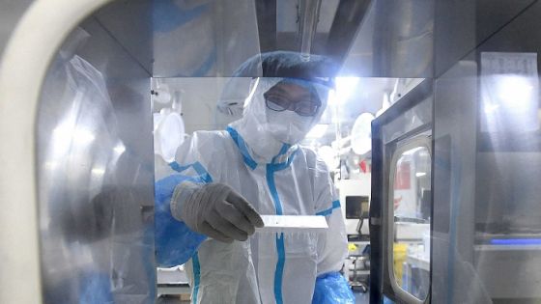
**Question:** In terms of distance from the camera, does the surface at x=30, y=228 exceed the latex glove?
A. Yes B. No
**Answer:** B

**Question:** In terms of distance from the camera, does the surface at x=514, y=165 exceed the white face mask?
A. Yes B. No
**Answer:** B

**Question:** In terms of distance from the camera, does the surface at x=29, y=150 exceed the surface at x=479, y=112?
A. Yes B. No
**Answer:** B

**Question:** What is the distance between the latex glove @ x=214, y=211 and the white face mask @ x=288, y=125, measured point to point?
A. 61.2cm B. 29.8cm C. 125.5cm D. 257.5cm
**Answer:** B

